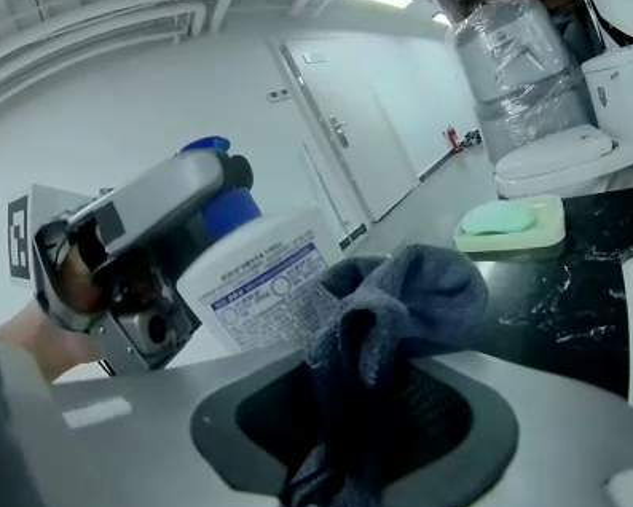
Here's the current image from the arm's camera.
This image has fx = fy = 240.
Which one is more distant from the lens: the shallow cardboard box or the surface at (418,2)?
I don't see the shallow cardboard box anywhere in the frame.

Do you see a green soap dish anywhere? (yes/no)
yes

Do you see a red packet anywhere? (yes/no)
no

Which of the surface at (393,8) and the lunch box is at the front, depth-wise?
No lunch box in view, so I can't say.

